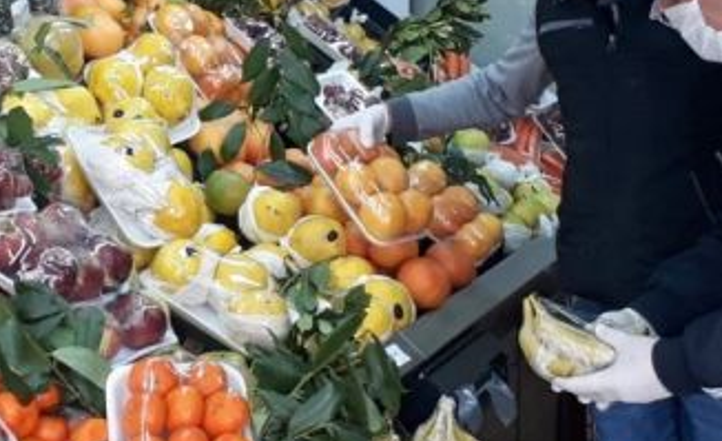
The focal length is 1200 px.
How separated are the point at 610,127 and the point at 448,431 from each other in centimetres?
72

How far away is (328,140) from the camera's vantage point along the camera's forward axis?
308cm

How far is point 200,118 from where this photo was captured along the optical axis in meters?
3.22

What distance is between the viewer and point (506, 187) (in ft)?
13.0

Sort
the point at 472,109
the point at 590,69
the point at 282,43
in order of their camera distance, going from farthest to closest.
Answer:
the point at 282,43 → the point at 472,109 → the point at 590,69

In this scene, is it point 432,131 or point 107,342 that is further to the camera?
point 432,131

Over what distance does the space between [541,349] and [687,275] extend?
329 mm

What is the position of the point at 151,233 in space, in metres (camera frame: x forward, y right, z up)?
(2.73, -0.47, -0.03)

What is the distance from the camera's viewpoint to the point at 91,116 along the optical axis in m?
2.95

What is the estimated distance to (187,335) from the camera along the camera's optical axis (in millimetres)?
2693

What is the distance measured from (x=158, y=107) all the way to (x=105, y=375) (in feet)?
3.51

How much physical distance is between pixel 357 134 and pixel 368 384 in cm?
88

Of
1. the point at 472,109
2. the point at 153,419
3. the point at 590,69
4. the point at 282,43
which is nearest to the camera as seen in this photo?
the point at 153,419

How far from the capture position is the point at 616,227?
8.34 feet

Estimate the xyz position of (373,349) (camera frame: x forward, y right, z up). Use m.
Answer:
(2.44, 0.02, -0.26)

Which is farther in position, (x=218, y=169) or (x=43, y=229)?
(x=218, y=169)

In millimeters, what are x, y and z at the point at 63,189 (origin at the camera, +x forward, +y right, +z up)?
(2746, -675, 72)

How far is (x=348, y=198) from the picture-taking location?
9.88ft

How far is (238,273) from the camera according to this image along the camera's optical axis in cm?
261

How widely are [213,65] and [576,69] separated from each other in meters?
1.28

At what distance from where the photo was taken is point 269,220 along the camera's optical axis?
9.56ft

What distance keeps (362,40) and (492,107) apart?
5.47 feet
